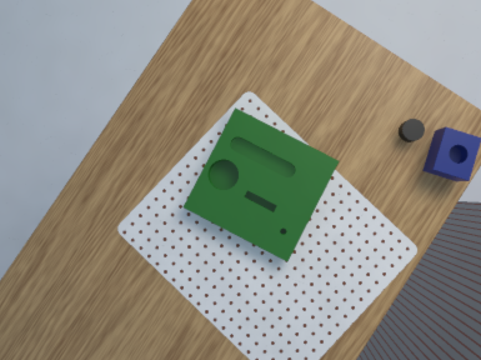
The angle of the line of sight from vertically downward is 4 degrees.
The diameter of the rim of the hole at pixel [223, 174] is 1.8 inches.
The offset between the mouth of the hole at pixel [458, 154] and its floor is 0.8 inches.
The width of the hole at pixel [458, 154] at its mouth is 1.1 inches.
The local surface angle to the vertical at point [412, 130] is 89 degrees.
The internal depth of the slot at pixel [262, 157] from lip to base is 0.3 inches.
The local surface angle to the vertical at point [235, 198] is 90 degrees.
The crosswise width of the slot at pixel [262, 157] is 0.9 inches.
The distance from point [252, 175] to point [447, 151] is 11.0 inches.
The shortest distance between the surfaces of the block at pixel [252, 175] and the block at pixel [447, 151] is 5.1 inches.
